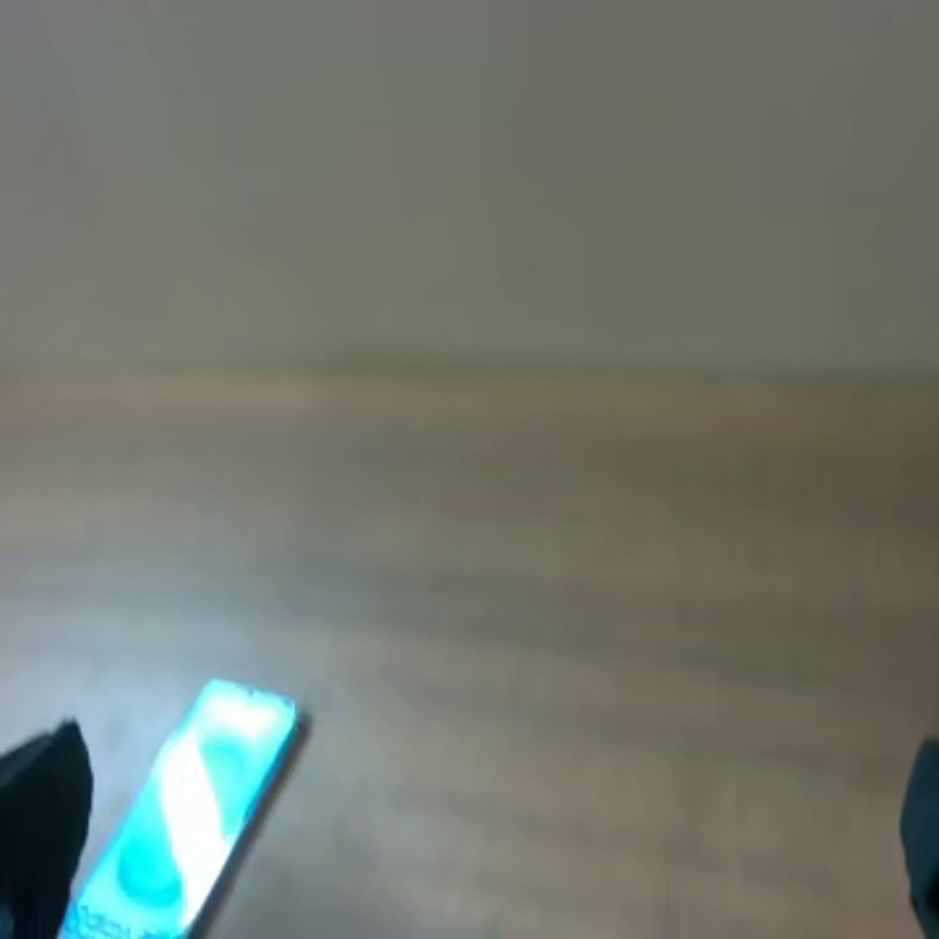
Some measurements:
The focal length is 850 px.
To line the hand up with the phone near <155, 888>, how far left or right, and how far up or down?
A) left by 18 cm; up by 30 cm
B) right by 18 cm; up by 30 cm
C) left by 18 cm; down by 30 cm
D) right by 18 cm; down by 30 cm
C
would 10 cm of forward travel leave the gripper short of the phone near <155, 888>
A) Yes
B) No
A
